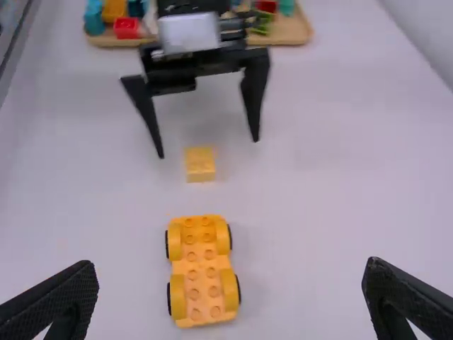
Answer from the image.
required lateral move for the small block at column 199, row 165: left
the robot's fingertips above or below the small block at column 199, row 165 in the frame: below
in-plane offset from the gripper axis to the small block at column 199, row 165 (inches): left 1.2, down 2.0
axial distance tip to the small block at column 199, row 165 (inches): 8.1
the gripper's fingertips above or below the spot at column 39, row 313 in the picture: above
